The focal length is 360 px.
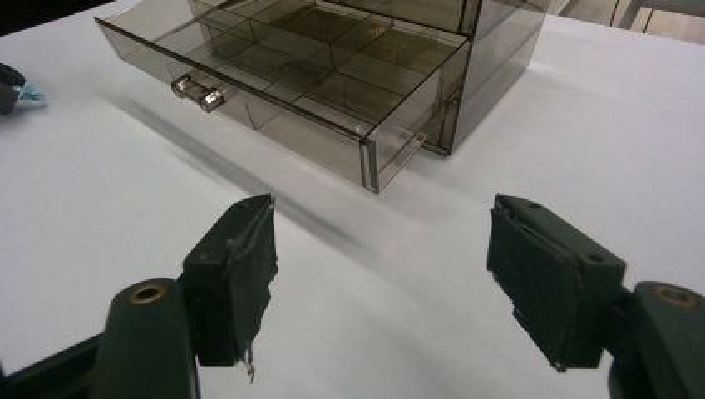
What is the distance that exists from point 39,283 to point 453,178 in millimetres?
217

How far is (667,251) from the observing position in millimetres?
170

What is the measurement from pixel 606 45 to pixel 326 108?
24.8 cm

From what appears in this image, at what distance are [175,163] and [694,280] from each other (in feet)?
0.91

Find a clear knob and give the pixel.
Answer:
(198, 93)

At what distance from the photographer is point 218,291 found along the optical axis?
66mm

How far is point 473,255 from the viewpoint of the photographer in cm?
17.3

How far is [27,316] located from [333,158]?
0.15 metres

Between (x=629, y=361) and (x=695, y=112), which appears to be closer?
(x=629, y=361)

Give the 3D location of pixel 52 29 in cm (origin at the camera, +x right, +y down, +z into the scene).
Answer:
(-30.7, -17.5, 36.9)

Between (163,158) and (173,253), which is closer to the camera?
(173,253)

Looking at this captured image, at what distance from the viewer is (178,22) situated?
27.7 centimetres

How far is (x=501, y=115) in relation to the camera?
0.801 feet

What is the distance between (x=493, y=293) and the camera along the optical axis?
160mm

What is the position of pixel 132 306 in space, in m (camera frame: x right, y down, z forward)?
(-0.037, 0.018, 0.061)

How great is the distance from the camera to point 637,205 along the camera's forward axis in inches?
7.42

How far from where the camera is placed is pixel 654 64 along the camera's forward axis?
281 millimetres

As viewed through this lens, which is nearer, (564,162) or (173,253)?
(173,253)
